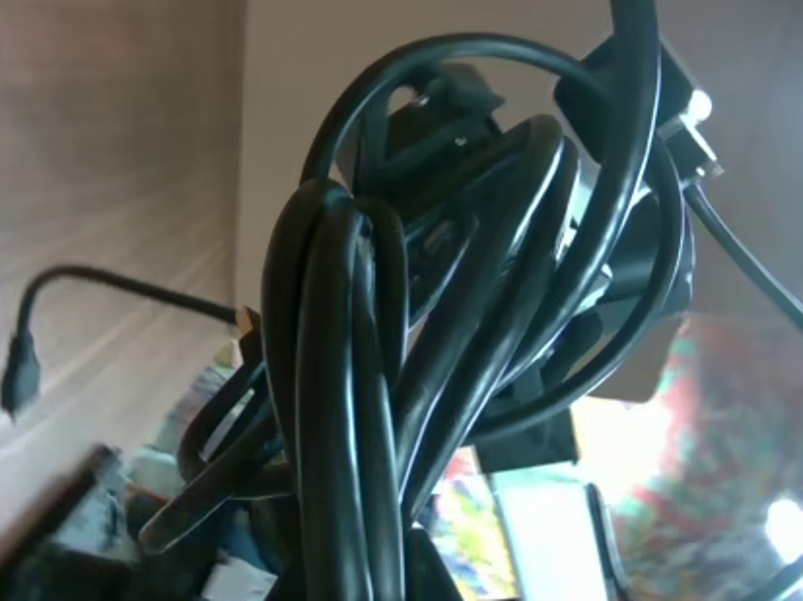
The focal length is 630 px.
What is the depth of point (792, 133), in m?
0.770
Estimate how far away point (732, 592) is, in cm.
299.0
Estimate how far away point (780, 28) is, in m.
0.724
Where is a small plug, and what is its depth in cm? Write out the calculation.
Location: (20, 380)
Edge pixels: (20, 333), (20, 409)
Span in pixels = 409 - 333 = 76 px
True span ≈ 6.0 cm
Distance from the camera = focal length × true span / span in pixels = 630 × 6.0 / 76 = 49.7 cm
